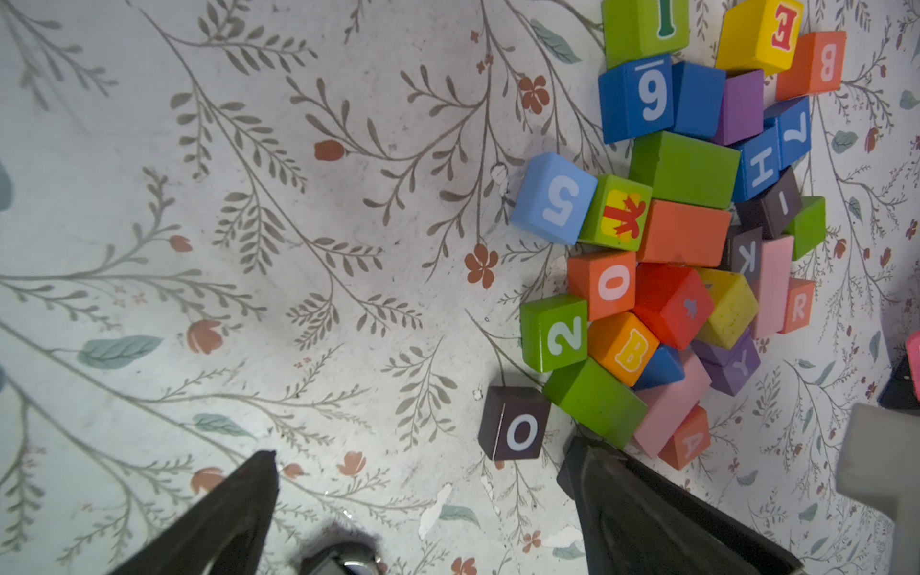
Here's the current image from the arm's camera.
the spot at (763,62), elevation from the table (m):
0.019
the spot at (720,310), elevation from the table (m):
0.029
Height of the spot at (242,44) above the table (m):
0.000
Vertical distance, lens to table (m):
0.135
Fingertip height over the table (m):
0.055
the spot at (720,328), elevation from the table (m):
0.030
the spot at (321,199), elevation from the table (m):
0.000
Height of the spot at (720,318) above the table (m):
0.029
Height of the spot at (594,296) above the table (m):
0.015
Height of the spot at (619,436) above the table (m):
0.015
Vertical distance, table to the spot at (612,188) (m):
0.019
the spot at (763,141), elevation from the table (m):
0.016
